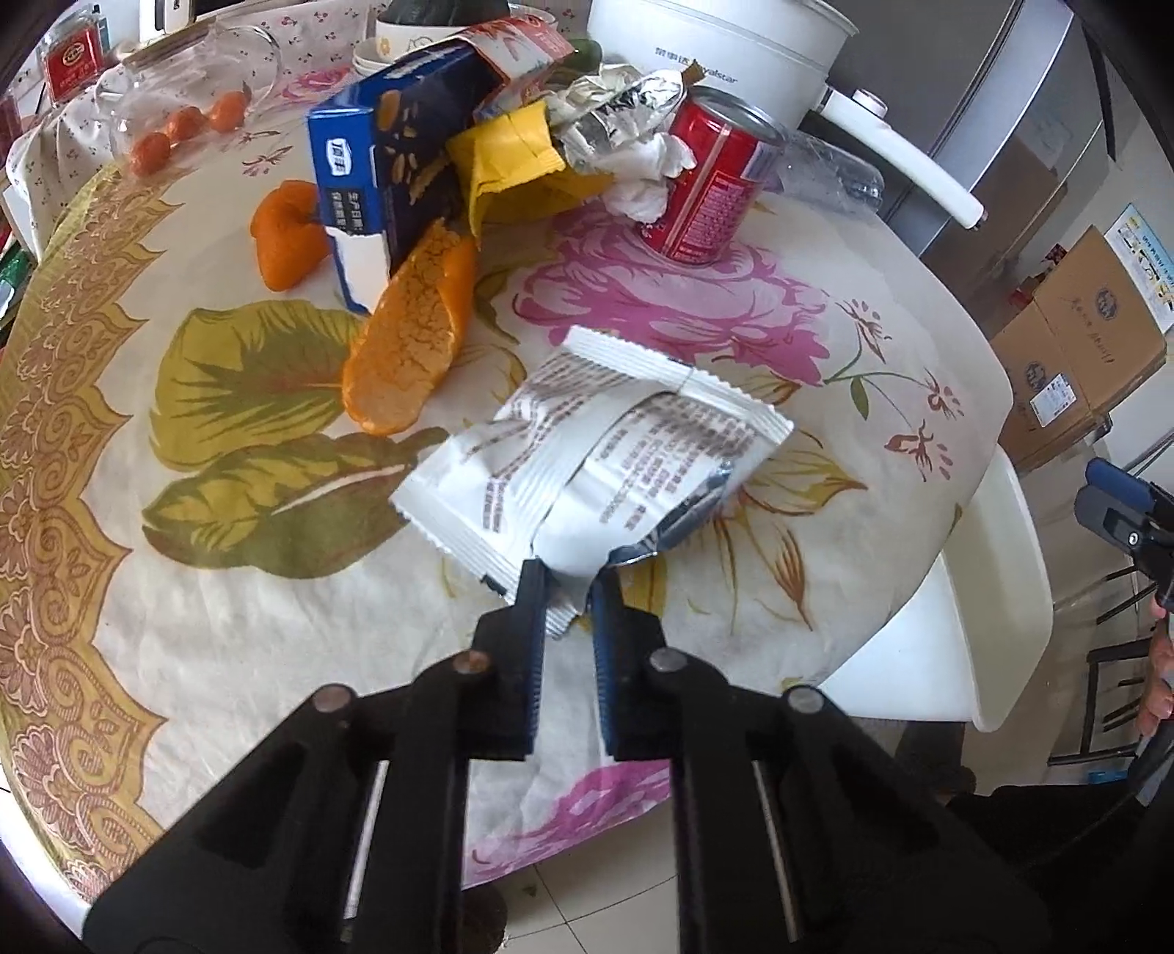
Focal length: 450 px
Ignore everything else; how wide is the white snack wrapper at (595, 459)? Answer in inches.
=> I'd say 3.5 in.
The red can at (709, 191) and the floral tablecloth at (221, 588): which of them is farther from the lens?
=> The red can.
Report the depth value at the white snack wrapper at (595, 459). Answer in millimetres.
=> Approximately 115 mm.
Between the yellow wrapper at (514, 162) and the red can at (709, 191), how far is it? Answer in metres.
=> Roughly 0.091 m.
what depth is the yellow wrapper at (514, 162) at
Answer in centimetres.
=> 12.3 cm.
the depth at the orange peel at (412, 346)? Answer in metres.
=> It's 0.140 m away.
